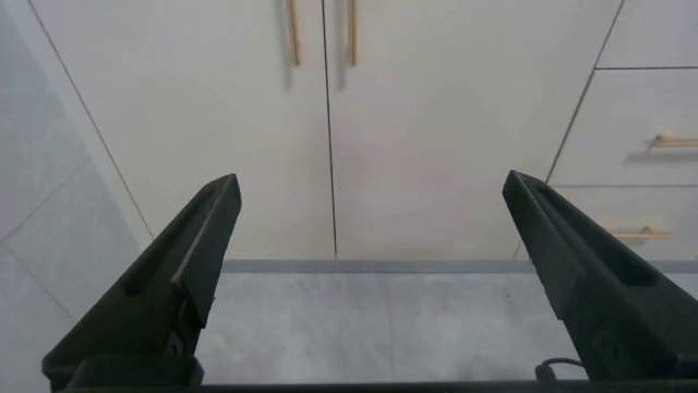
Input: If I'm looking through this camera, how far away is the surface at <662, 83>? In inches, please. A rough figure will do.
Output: 22 in or so.
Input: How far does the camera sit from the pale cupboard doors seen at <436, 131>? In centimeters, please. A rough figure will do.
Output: It's roughly 60 cm from the lens.
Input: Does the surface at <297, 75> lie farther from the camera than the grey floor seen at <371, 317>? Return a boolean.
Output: false
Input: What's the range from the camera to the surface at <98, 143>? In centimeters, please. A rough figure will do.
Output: It's 62 cm away.
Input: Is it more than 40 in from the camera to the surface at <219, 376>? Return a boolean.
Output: false
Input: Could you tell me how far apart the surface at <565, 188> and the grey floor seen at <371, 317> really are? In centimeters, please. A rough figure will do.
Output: I get 49 cm.
